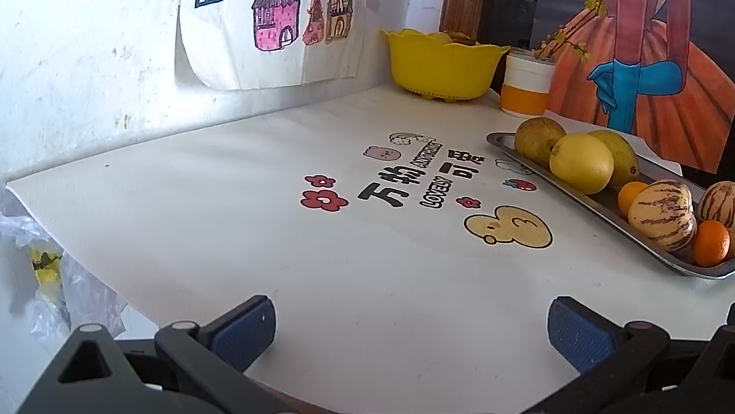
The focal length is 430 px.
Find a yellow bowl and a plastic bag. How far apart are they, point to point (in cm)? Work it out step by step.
Yellow bowl: at (432, 65), depth ≈ 61.7 cm
Plastic bag: at (70, 299), depth ≈ 14.5 cm
Offset in the image plane ≈ 30.6 cm
Depth offset = 61.7 − 14.5 = 47.2 cm
Distance = √(offset in the image plane² + depth offset²) = √(30.6² + 47.2²) = 56.3 cm
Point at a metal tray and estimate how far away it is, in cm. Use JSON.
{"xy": [602, 208], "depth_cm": 30.1}
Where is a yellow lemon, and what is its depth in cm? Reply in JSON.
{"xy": [582, 161], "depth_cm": 33.7}
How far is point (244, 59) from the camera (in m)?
0.356
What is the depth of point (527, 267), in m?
0.233
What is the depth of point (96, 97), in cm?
21.8
